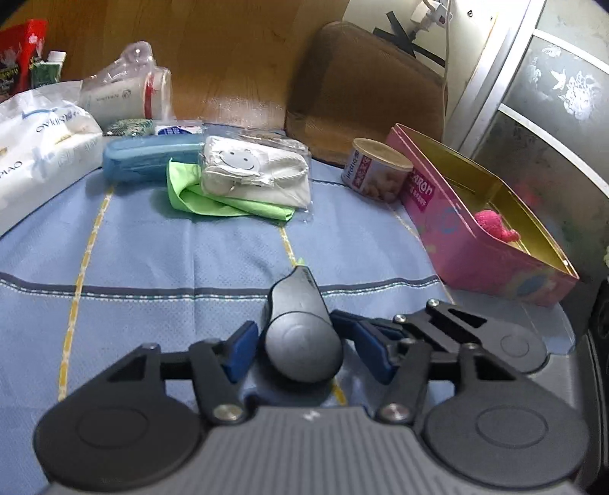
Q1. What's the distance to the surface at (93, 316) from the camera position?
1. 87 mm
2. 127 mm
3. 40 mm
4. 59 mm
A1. 2. 127 mm

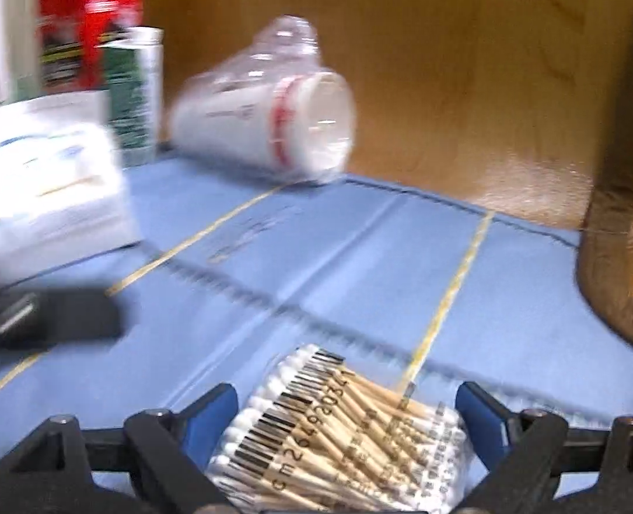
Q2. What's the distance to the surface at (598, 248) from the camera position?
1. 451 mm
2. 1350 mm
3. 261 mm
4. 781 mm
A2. 3. 261 mm

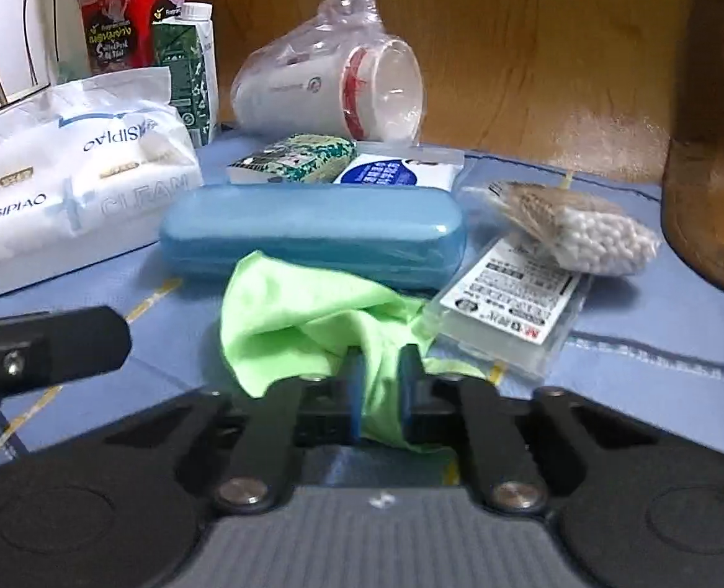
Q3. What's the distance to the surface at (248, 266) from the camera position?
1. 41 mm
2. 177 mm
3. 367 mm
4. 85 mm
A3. 2. 177 mm

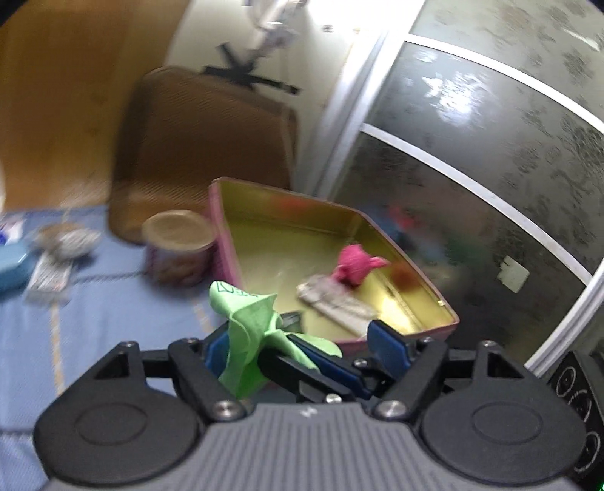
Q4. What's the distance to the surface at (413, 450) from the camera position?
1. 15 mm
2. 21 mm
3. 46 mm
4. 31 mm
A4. 3. 46 mm

